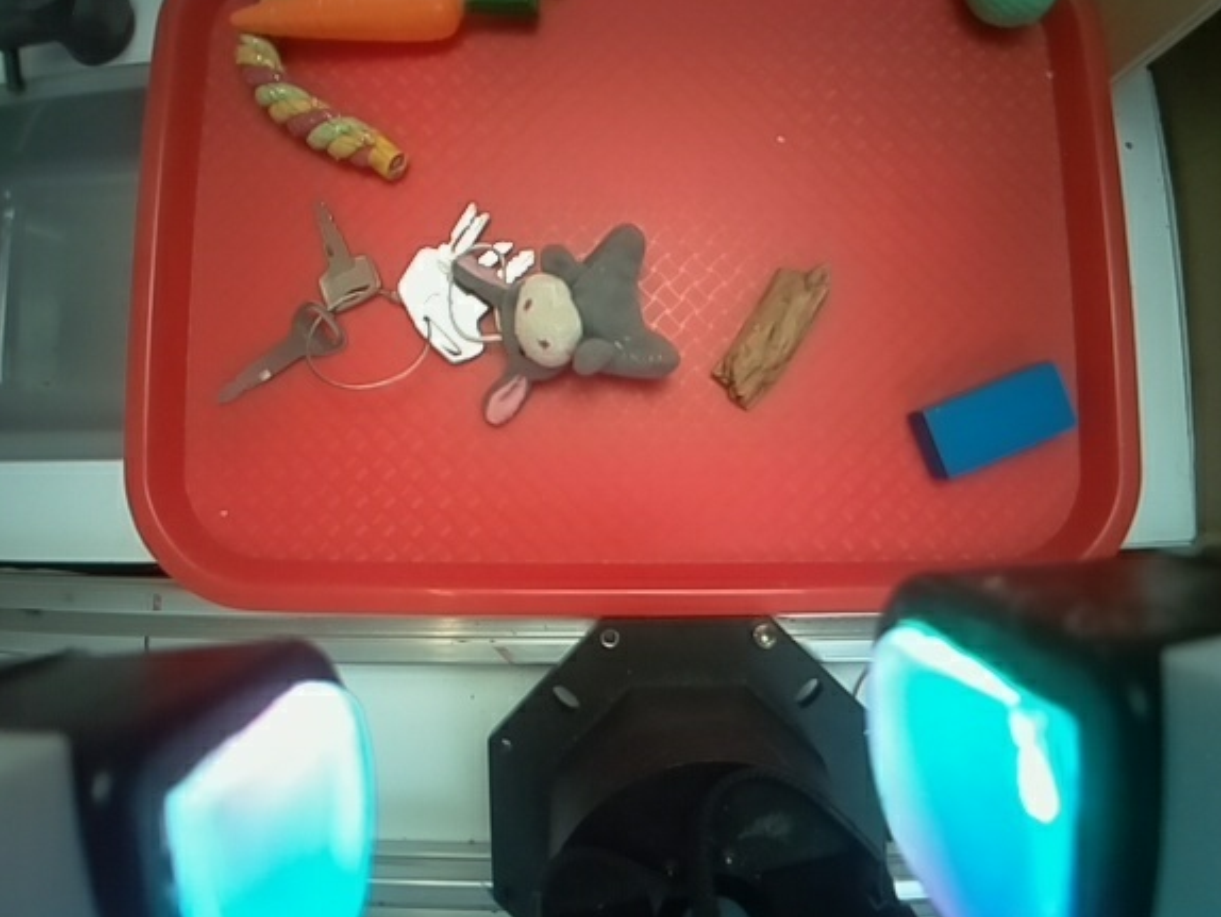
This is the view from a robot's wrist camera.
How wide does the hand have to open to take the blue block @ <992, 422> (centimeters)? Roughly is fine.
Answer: 3
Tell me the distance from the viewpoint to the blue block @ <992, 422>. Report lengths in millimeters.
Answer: 281
